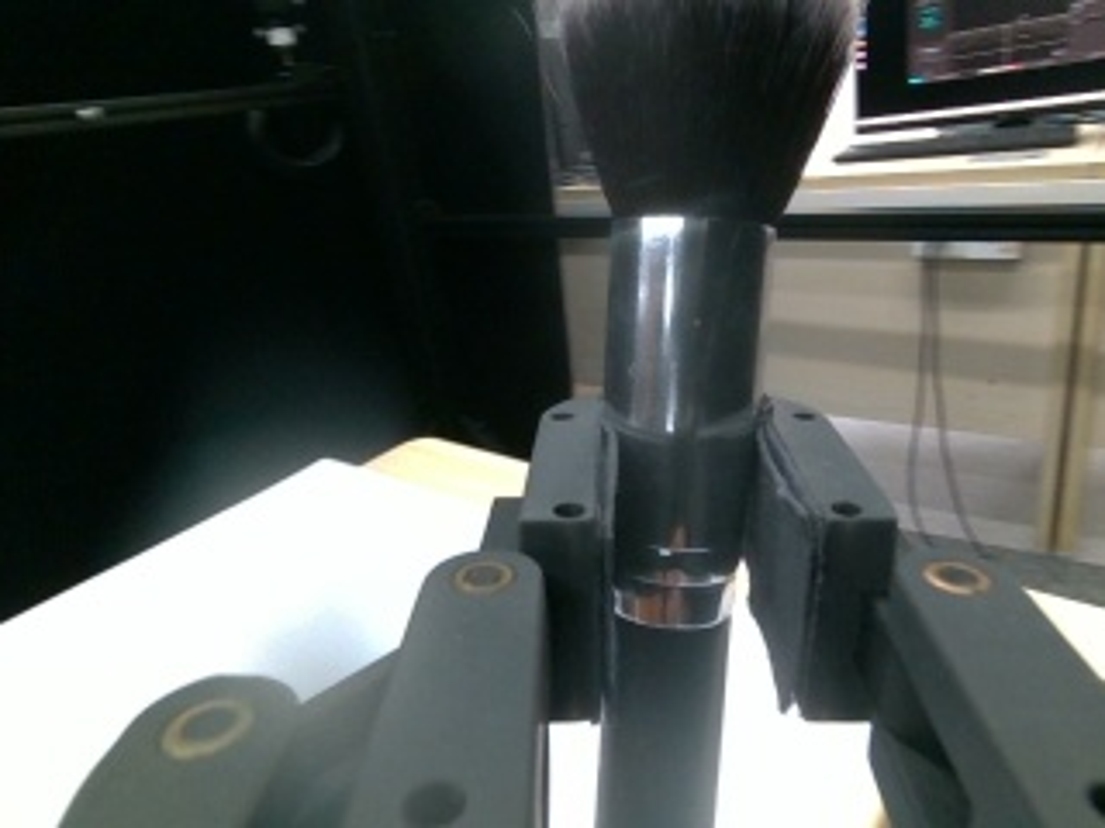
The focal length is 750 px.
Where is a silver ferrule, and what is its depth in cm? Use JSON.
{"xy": [688, 263], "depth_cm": 7.8}
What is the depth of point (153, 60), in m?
1.201
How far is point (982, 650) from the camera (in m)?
0.061
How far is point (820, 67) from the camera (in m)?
0.075
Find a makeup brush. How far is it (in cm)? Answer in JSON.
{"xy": [702, 77], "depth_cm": 7.3}
